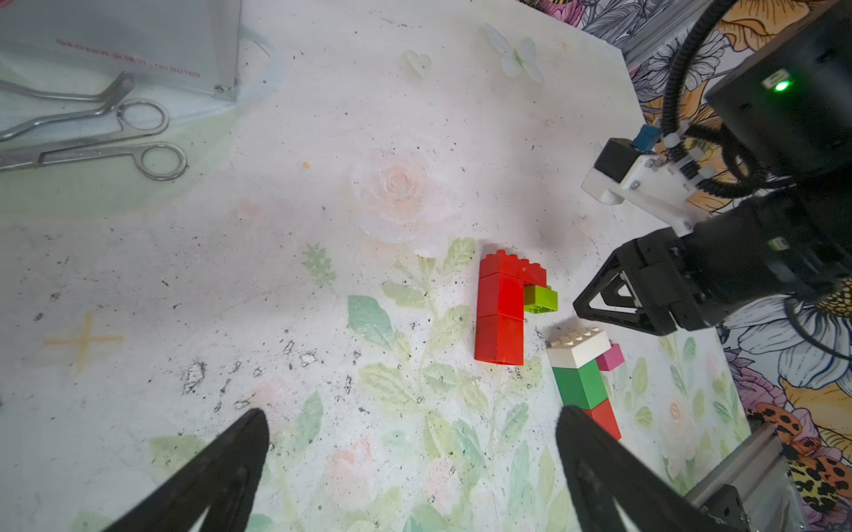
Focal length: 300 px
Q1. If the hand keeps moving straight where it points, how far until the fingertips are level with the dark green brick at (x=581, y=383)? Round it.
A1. 6 inches

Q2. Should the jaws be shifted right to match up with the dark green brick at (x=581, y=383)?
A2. yes

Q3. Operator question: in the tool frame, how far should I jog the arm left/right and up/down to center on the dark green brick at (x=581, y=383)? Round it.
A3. right 7 inches, then down 6 inches

